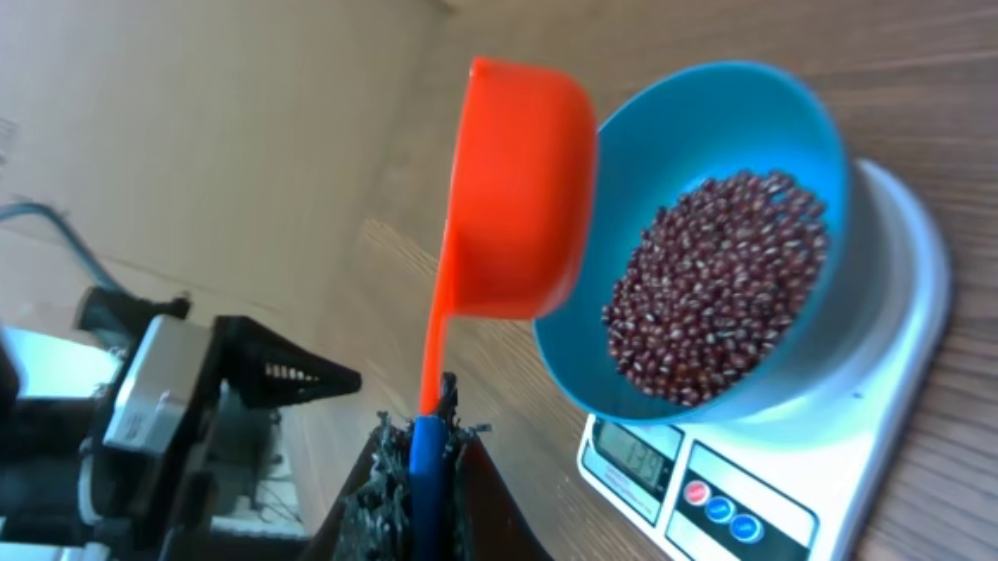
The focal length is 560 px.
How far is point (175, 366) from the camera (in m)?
0.221
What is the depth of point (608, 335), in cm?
31.6
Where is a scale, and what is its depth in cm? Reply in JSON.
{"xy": [748, 489], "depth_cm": 26.2}
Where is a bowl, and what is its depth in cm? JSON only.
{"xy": [729, 116], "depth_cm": 27.6}
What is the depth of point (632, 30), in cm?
50.1
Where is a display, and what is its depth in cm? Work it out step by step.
Location: (622, 446)
Edges: (598, 433), (660, 474)
Span in the image = √((660 - 598)² + (474 - 433)²) = 74 px
True span ≈ 4.6 cm
Depth = focal length · true span / span in the image = 560 · 4.6 / 74 = 34.8 cm
